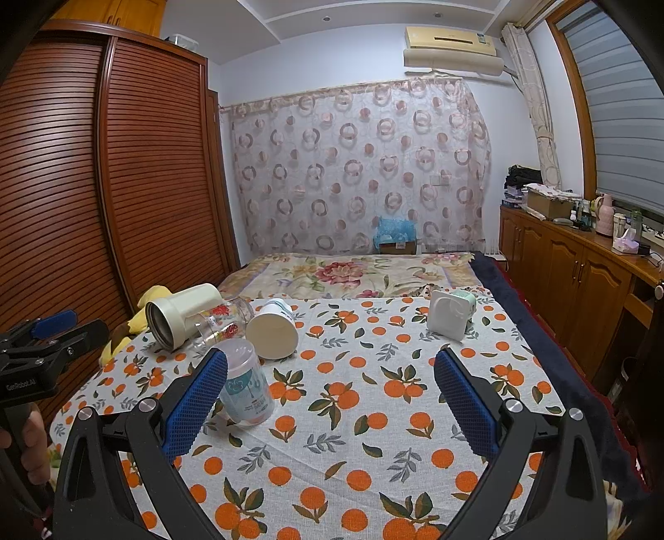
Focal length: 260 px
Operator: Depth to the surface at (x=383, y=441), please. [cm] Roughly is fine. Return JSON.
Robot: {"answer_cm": 20}
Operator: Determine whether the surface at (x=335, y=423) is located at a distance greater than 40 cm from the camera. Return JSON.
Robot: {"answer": false}
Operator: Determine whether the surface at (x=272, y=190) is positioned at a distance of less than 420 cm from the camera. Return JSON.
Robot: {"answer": true}
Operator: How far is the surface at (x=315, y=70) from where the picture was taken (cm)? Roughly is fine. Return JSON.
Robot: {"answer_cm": 174}
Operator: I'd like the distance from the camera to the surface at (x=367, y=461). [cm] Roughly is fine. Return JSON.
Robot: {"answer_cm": 18}
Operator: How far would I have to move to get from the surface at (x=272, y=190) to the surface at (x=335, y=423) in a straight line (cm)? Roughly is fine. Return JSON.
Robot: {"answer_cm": 229}
